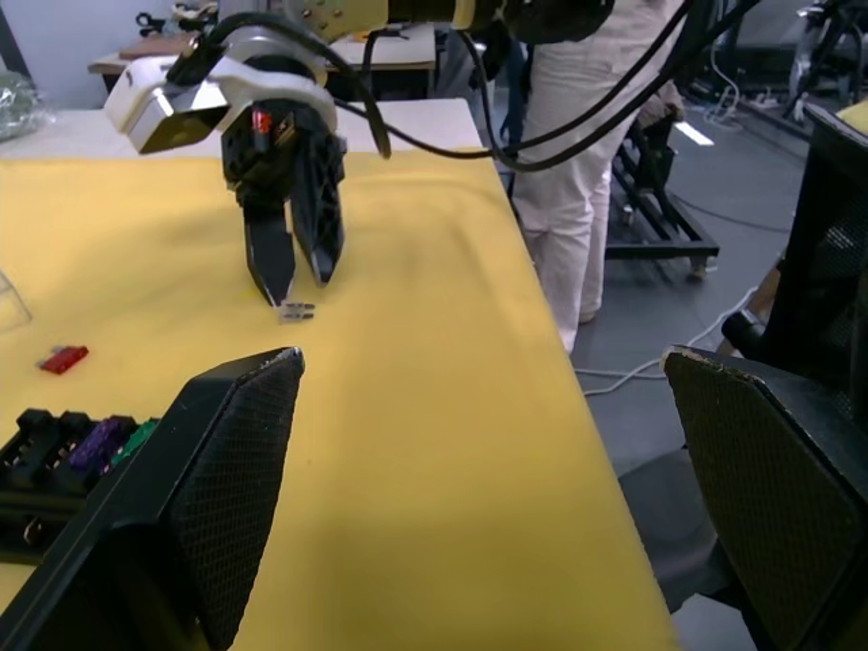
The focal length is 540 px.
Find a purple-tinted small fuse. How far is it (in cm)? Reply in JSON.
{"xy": [110, 434], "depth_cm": 18.7}
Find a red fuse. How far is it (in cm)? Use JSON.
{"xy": [68, 356], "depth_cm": 26.3}
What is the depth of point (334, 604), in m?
0.159
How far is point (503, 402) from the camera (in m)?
0.233
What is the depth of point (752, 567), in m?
0.075
